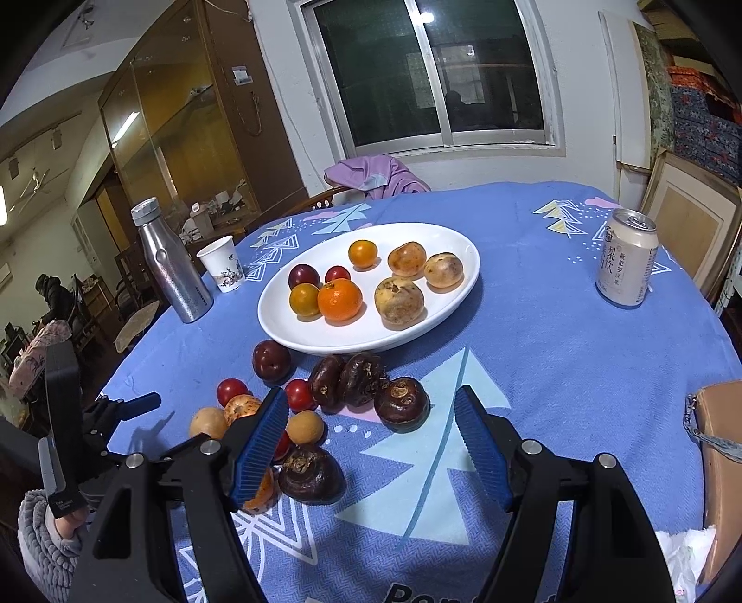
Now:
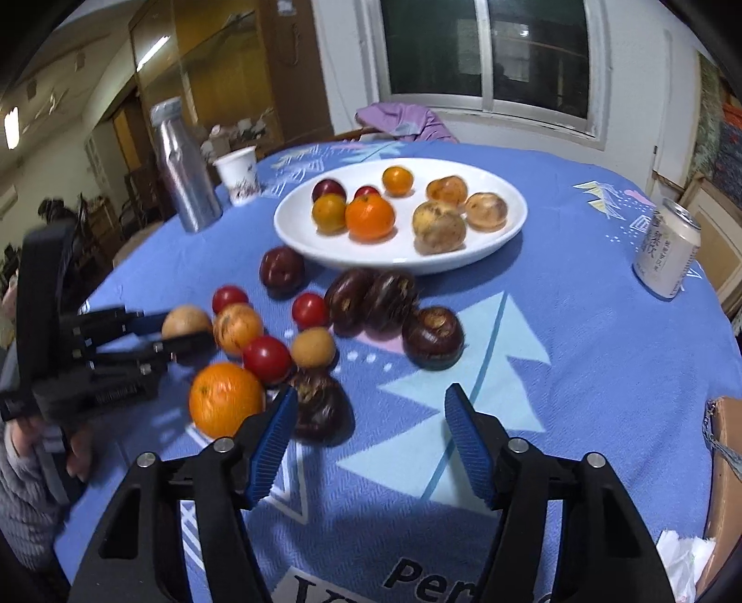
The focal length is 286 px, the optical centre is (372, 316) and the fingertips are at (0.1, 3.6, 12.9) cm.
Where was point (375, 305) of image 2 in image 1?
[347, 387]
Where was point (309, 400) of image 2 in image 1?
[305, 470]
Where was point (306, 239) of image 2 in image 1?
[286, 332]
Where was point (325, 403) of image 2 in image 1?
[318, 471]
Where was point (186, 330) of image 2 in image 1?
[211, 430]
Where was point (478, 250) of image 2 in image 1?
[437, 316]
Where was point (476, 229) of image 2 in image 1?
[435, 291]
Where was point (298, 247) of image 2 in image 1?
[281, 341]
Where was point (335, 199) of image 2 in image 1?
[306, 288]
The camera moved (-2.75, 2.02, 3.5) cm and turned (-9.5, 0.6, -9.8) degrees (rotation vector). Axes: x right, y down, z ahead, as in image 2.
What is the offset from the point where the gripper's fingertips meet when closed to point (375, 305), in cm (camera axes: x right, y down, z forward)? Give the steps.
Same point in image 1: (347, 387)
Lens distortion: small
With the camera's turn undone = (347, 387) rotated by (9.5, -0.6, 9.8) degrees = (337, 333)
Disparity in x = 337 − 375 = -38 px
Pixels from centre = 337 − 372 = -35 px
Depth = (focal length × move right − pixels from centre × move ahead) ÷ disparity = (286 × (-2.75) − (-35) × 3.5) ÷ (-38) = (-786.5 − (-122.5)) ÷ (-38) = -664 ÷ (-38) = 17.5 cm
Right of the camera = (x − centre x) × depth ÷ focal length = (375 − 372) × 17.5 ÷ 286 = 0.2 cm
Down from the camera = (y − centre y) × depth ÷ focal length = (305 − 316) × 17.5 ÷ 286 = -0.7 cm
From the fingertips = (right, down, depth) − fingertips = (0.2, -0.7, 17.5) − (0.1, 3.6, 12.9) = (0.1, -4.3, 4.6) cm
If I closed now, would that point be between the fingertips? no
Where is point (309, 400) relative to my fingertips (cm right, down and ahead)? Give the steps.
Same point in image 1: (305, 470)
Lens distortion: too large to triangulate
Depth by eye ≈ 14.4 cm
Right of the camera ≈ -3.4 cm
Down from the camera ≈ 4.4 cm
From the fingertips = (right, down, depth) − fingertips = (-3.4, 4.4, 14.4) − (0.1, 3.6, 12.9) = (-3.5, 0.8, 1.5) cm
If I closed now, would that point be between the fingertips? maybe
